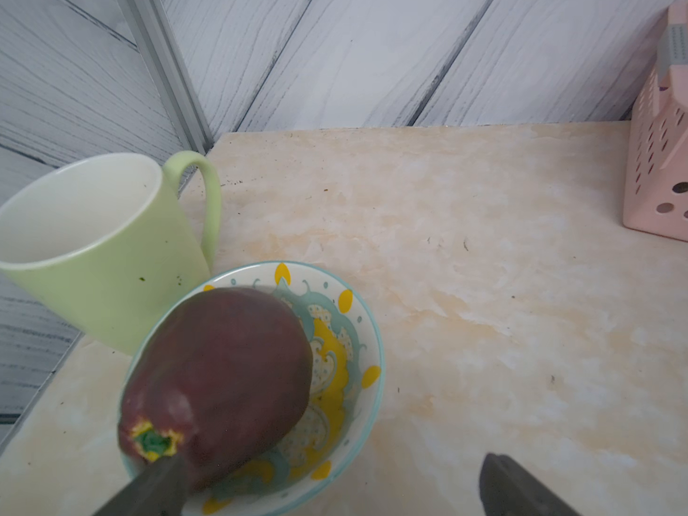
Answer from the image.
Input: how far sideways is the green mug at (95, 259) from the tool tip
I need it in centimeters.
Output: Left by 8.8 cm
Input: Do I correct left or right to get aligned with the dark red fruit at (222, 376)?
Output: Left
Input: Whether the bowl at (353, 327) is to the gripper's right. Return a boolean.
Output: True
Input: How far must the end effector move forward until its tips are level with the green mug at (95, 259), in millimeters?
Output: 52 mm
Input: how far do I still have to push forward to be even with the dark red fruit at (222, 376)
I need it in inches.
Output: 0.8 in
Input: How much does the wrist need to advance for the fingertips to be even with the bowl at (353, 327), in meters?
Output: 0.065 m
